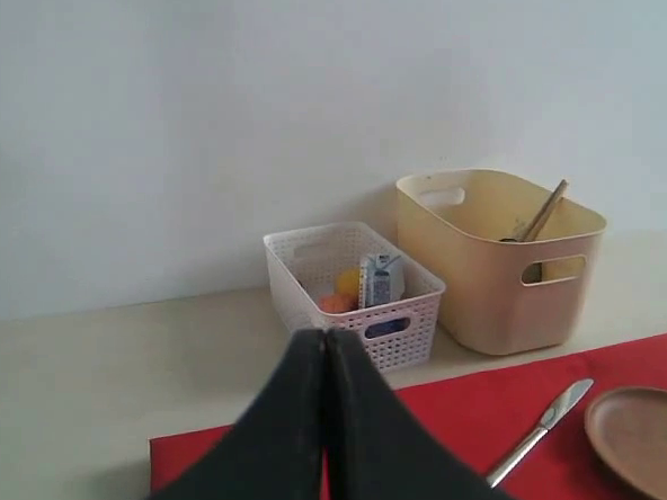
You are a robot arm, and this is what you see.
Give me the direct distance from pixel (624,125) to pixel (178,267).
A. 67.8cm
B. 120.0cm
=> A
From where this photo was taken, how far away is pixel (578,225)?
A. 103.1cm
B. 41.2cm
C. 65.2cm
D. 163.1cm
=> C
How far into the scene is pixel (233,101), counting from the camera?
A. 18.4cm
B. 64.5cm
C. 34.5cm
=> B
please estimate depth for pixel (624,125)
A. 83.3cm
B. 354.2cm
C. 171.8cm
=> A
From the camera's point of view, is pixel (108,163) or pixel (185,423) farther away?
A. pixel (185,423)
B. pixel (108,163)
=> B
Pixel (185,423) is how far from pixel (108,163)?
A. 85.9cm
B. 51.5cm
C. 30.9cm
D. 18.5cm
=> C
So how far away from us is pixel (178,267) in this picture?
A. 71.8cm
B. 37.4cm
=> A
